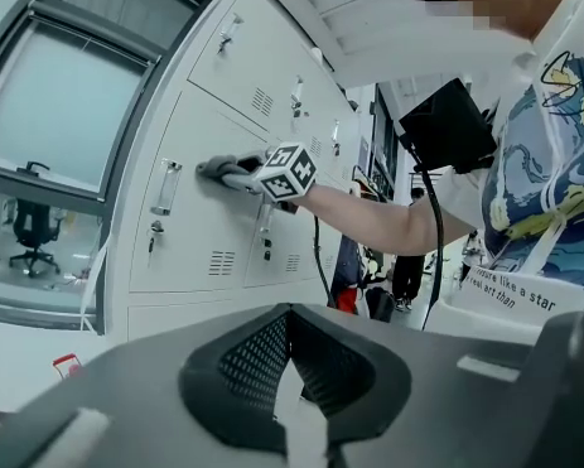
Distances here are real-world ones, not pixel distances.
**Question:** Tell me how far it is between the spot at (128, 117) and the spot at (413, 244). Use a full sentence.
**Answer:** The distance of the spot at (128, 117) from the spot at (413, 244) is about 126.6 centimeters.

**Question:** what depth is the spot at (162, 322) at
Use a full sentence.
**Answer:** The distance from the camera to the spot at (162, 322) is 36.4 centimeters.

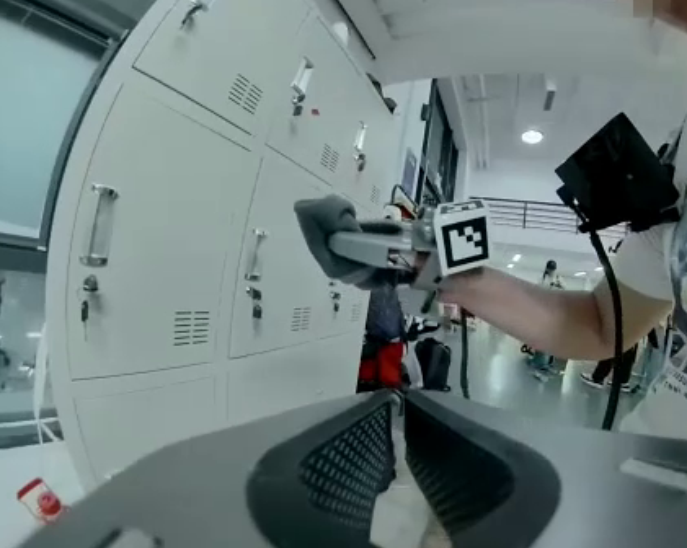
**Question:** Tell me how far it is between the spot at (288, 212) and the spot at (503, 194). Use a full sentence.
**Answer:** The distance of the spot at (288, 212) from the spot at (503, 194) is about 575.6 centimeters.

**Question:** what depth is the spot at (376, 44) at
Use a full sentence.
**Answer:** The distance from the camera to the spot at (376, 44) is 146.2 centimeters.

